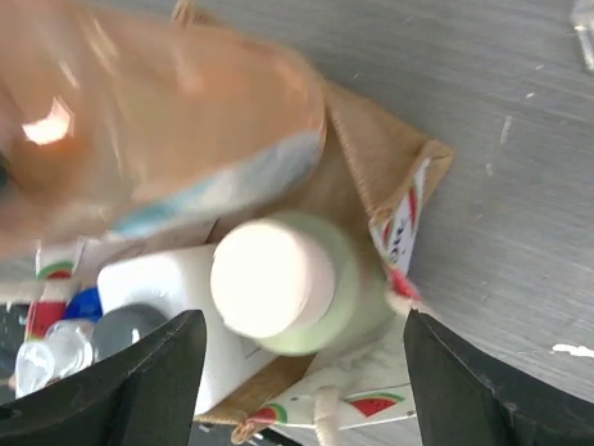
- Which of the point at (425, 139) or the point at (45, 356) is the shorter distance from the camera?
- The point at (45, 356), I think.
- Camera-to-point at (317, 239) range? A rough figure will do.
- Somewhere near 0.21 metres.
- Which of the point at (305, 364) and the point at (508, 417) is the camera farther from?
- The point at (305, 364), it's more distant.
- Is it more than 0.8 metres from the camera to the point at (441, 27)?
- no
